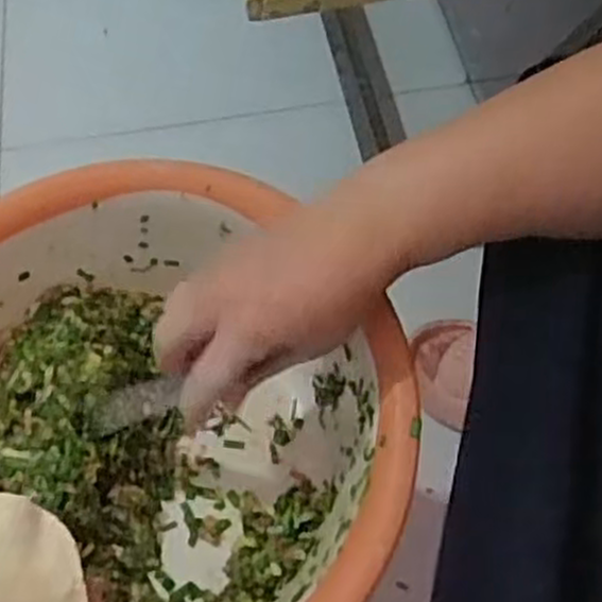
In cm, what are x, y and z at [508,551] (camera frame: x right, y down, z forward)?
(9.8, 11.8, 42.6)

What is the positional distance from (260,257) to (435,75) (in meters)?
0.704

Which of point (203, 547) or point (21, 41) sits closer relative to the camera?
point (203, 547)

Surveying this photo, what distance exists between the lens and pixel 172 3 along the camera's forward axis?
1.167 meters

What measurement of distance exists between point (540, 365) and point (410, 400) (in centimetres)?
6.6

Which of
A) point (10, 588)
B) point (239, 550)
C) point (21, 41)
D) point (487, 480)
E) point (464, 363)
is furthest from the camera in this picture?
point (21, 41)

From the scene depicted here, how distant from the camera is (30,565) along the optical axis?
30.0cm

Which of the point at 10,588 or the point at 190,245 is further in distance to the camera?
the point at 190,245

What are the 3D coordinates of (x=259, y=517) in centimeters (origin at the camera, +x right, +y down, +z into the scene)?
(-2.5, 12.3, 50.1)

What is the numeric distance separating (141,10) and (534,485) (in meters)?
0.952

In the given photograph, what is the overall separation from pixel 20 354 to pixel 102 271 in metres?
0.072

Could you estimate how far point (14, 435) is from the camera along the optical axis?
1.549ft

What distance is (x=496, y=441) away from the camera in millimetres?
430

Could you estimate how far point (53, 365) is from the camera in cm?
49.1

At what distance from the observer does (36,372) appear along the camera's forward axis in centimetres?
49.1

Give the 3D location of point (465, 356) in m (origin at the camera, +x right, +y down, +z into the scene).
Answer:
(0.153, 0.049, 0.810)

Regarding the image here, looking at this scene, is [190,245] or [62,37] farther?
[62,37]

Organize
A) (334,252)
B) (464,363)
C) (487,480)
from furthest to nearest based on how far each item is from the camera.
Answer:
(464,363) > (487,480) > (334,252)

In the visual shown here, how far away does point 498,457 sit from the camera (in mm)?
431

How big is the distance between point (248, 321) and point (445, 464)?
0.488 metres

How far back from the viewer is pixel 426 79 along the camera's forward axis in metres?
1.036

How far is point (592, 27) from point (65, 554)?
2.055ft

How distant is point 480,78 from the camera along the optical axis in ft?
3.423
